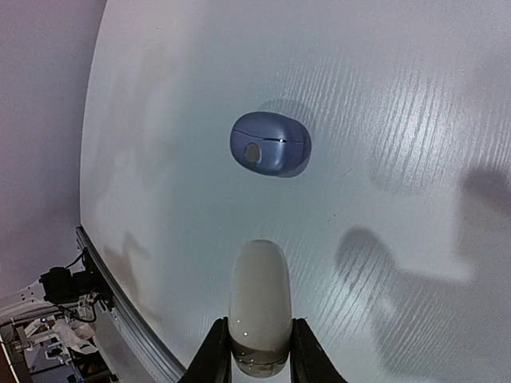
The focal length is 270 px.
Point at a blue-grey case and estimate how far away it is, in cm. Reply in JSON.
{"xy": [271, 144], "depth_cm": 19.0}
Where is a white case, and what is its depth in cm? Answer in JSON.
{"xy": [260, 302], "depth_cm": 8.2}
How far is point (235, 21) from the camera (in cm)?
23.5
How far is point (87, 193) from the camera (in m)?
0.598
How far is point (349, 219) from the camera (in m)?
0.184
